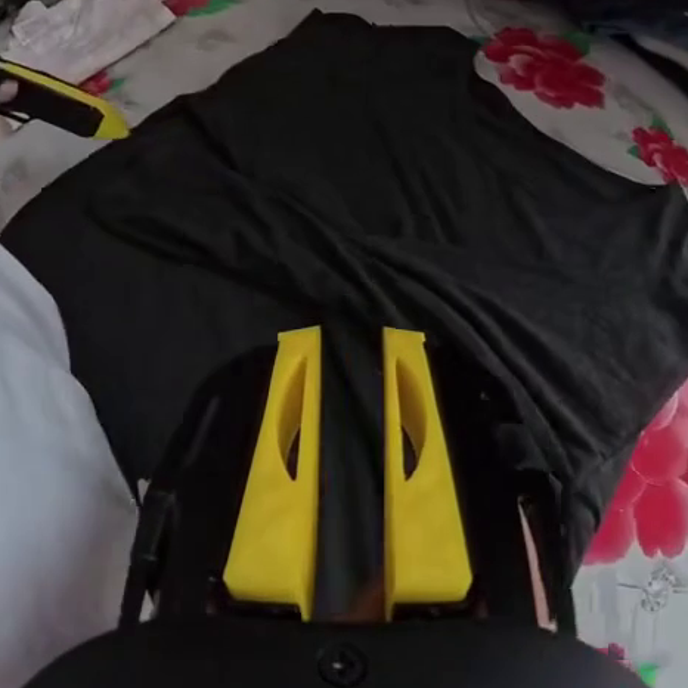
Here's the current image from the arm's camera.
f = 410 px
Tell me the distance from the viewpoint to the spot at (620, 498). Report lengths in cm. Around 22.0 centimetres.
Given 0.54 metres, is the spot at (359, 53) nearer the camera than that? Yep.
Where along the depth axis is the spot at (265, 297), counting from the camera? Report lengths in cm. Around 26.9 centimetres.
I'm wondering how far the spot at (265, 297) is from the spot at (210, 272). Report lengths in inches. Around 1.8 inches.
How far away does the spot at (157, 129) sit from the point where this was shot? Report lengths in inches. Around 12.6 inches.
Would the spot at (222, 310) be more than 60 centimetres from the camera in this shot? Nope.
